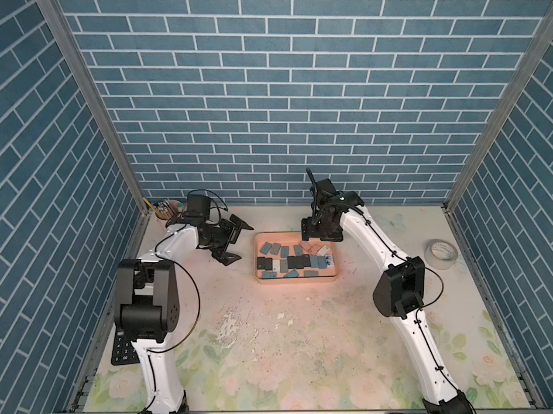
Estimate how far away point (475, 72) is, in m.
0.90
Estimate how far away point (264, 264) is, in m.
1.05
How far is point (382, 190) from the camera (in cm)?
122.4
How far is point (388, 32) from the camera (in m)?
0.81
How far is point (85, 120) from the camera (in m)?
0.92
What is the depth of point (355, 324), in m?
0.93
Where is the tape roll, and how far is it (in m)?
(440, 254), 1.100 m
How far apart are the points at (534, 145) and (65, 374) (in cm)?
137.9
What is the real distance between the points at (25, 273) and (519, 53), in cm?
132.3
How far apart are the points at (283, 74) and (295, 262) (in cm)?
56.3
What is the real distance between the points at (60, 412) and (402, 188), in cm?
125.9
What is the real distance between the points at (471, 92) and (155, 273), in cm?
98.5
